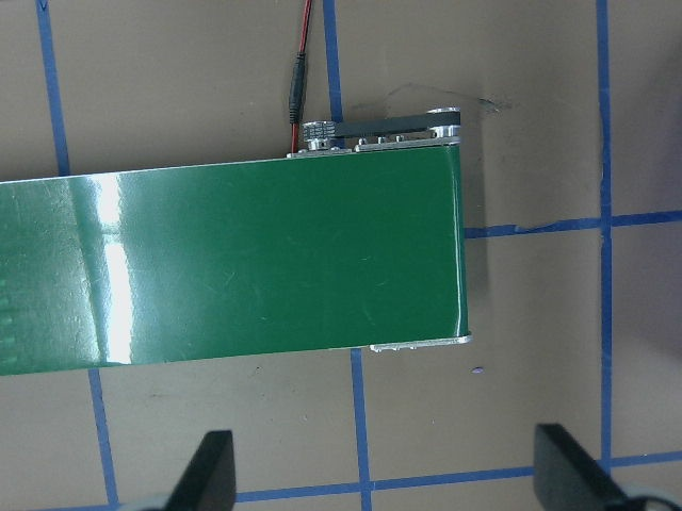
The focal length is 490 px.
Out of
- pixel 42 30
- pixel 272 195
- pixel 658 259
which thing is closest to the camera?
pixel 272 195

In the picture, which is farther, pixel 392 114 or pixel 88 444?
pixel 88 444

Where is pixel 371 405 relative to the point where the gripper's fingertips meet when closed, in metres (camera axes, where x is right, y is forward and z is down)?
(0.012, 0.309, 0.085)

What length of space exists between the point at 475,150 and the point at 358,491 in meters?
0.34

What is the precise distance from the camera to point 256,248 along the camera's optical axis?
0.38 meters

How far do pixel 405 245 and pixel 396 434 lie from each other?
7.92 inches

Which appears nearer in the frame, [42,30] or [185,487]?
[185,487]

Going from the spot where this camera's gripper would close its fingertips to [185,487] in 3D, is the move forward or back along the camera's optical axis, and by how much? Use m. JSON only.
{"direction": "back", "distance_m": 0.047}

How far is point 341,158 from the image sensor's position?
1.231ft

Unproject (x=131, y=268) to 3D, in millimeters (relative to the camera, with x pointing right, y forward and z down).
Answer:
(-168, 384, 13)

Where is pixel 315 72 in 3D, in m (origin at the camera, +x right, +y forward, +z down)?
(-0.027, 0.426, -0.156)

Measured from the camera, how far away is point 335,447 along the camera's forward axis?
47.3 cm

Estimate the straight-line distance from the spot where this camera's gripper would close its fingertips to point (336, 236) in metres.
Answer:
0.24

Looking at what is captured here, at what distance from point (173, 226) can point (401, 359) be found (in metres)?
0.24

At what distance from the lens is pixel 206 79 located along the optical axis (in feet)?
1.39

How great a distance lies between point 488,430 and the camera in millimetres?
475

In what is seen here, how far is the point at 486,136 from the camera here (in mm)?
437

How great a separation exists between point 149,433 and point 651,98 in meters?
0.55

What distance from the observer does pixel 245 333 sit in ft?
1.28

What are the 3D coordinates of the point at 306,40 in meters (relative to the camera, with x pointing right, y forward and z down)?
(-0.035, 0.422, -0.182)

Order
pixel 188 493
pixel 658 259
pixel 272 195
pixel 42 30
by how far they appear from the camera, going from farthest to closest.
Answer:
pixel 658 259, pixel 42 30, pixel 272 195, pixel 188 493

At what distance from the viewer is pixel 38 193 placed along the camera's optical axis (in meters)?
0.37

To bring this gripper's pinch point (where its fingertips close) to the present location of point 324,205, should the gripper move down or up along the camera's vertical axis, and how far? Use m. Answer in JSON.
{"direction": "up", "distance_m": 0.096}

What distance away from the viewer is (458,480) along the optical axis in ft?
1.58

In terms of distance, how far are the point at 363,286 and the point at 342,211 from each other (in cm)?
6.2

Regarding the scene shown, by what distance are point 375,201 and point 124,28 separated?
263mm

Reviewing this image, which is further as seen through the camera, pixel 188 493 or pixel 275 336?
pixel 275 336
